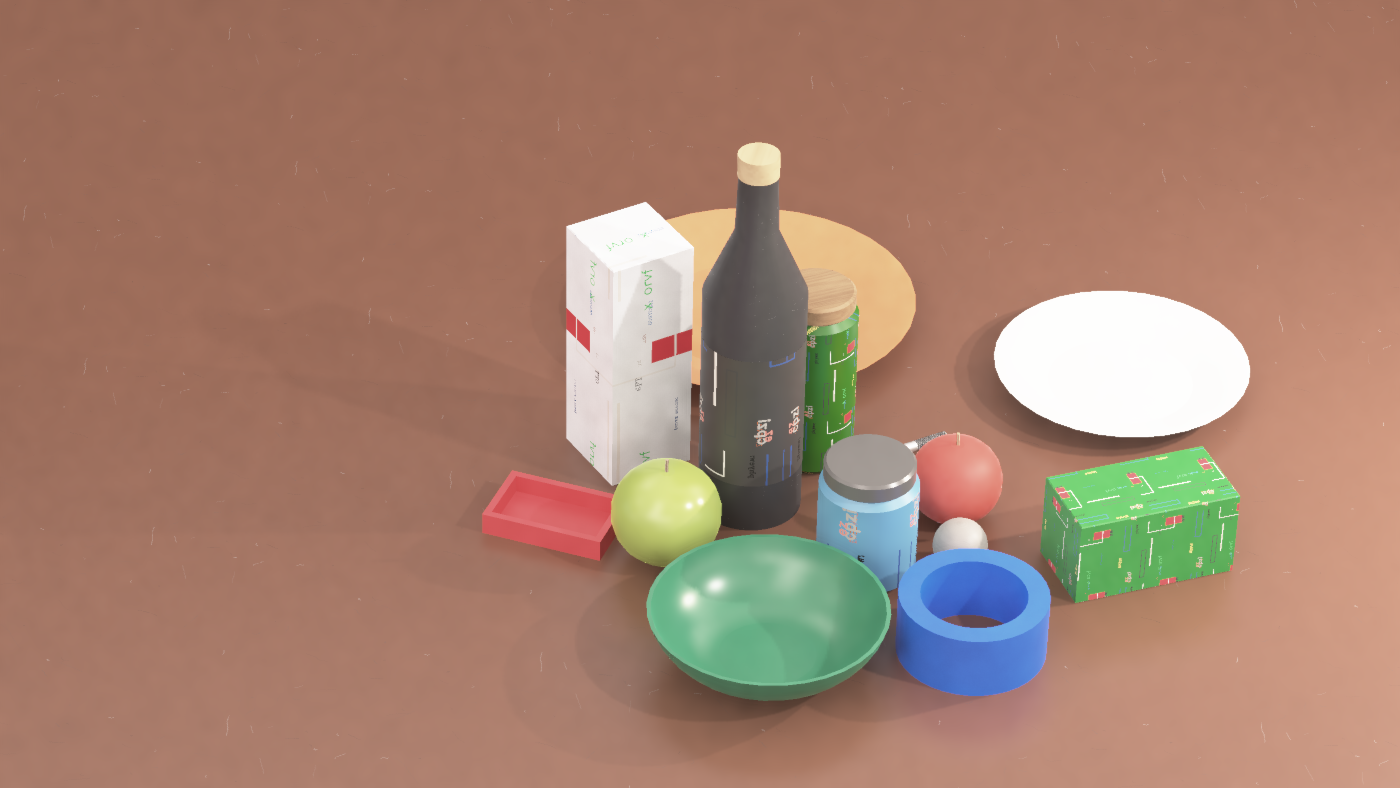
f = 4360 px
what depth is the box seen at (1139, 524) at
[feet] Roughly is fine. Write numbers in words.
Ten feet

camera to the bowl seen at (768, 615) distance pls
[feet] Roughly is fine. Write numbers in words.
Ten feet

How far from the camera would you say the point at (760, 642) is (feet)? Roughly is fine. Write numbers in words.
Ten feet

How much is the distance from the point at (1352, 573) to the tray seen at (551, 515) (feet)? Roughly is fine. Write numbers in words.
Two feet

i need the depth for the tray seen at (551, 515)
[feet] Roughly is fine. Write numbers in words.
Ten feet

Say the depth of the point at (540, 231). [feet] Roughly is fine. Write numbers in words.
Eleven feet

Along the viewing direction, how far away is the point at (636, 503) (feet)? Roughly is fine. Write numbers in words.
Ten feet

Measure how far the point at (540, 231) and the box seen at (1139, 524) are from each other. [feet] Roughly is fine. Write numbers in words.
Two feet

